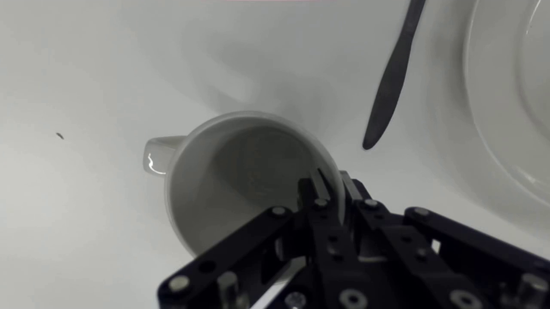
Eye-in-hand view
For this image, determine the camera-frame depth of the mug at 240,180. ~24.9 centimetres
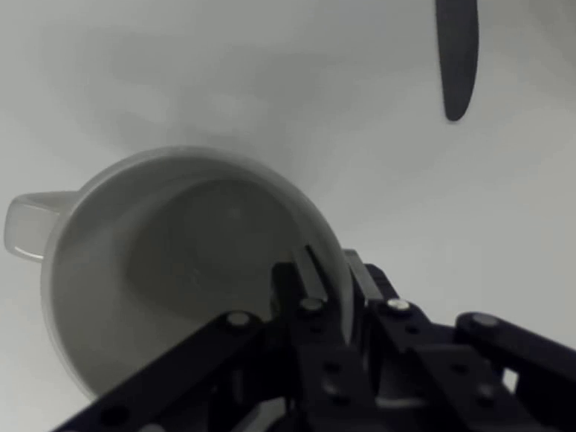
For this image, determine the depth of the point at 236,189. ~25.3 centimetres
